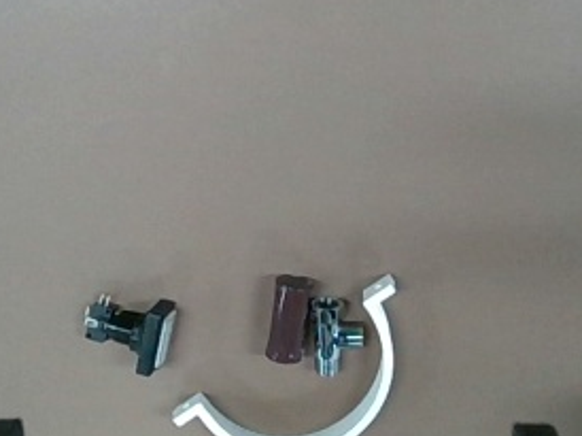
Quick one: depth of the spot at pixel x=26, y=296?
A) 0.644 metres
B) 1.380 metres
A) 0.644 metres
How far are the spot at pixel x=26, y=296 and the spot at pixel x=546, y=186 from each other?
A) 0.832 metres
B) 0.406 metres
B) 0.406 metres
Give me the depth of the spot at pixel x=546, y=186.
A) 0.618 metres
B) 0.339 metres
A) 0.618 metres
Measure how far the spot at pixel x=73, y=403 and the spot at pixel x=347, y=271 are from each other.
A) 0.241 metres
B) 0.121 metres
A) 0.241 metres
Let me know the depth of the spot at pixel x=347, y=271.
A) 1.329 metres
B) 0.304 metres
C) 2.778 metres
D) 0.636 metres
D) 0.636 metres
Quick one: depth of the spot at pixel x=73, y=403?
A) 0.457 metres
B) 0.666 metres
B) 0.666 metres
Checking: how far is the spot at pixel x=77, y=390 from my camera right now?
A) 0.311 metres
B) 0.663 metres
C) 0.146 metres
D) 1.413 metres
B) 0.663 metres
